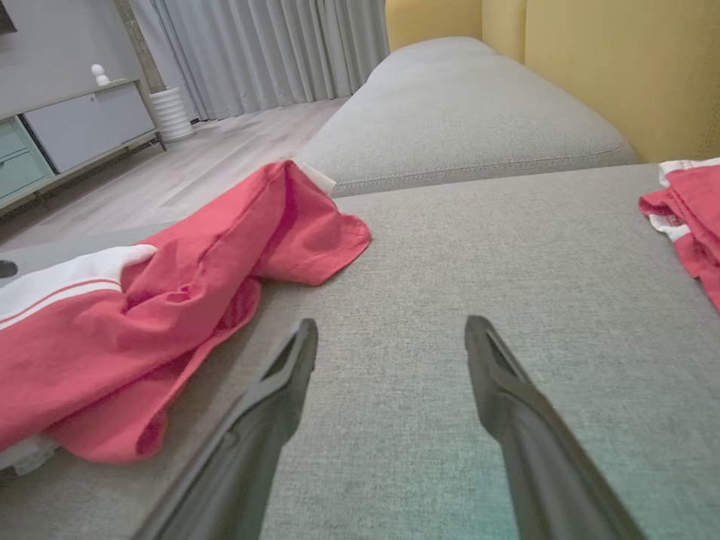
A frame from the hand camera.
Compute the norm of the vector from the point at column 553, row 157 to the point at column 349, row 52.
[A] 202.8 inches
[B] 131.3 inches
B
Judging by depth only, is the point at column 389, row 84 nearer to the viewer than the point at column 457, row 415?
[A] Yes
[B] No
B
the depth at the point at column 144, row 361?
[A] 6.7 inches
[B] 3.6 inches
A
Please tell me the depth of the point at column 72, row 182 as seen from the camera.
[A] 32.6 inches
[B] 181.9 inches
[C] 57.8 inches
[D] 102.6 inches
D
Report the depth value at the point at column 349, row 52.
[A] 130.7 inches
[B] 254.1 inches
A
Let me know the depth of the point at column 553, row 157.
[A] 36.2 inches
[B] 19.0 inches
B
